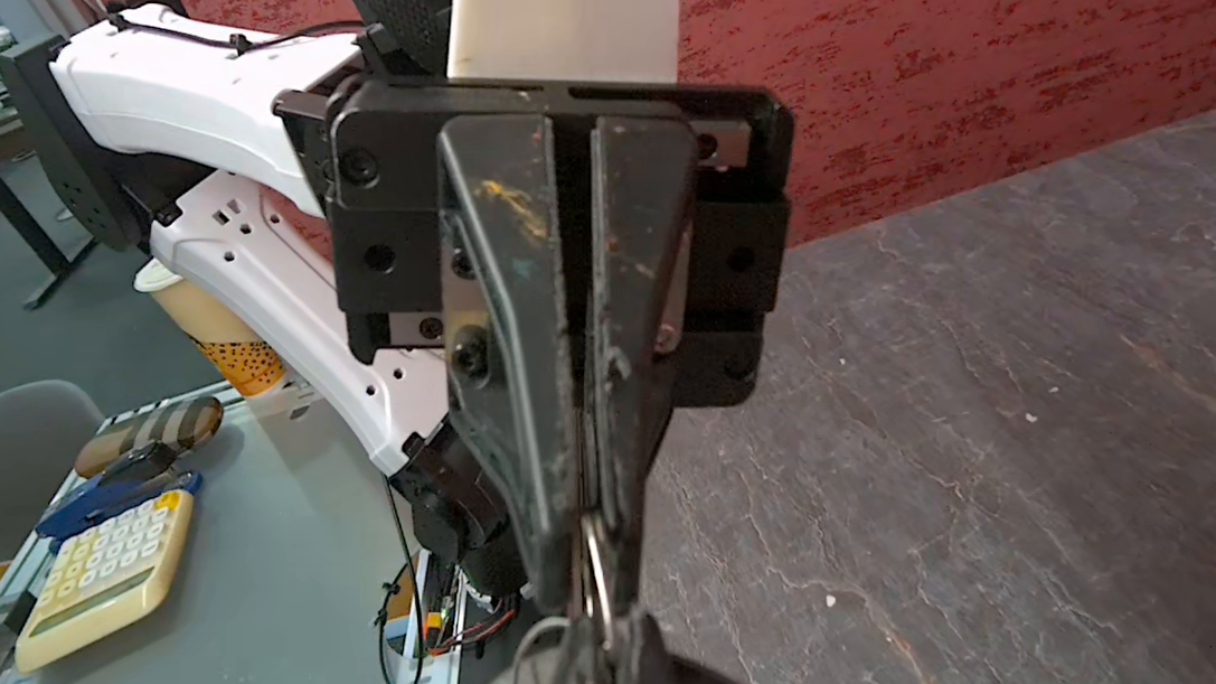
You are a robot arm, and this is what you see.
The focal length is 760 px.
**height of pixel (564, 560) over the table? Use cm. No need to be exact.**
It's 36 cm up.

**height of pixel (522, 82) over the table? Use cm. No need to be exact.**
Its height is 39 cm.

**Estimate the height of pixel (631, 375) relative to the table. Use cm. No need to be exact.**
Its height is 37 cm.

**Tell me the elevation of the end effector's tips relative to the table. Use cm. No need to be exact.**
I'd estimate 35 cm.

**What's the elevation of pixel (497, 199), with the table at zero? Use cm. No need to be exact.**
It's 38 cm up.

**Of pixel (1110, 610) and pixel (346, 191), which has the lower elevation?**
It's pixel (1110, 610).

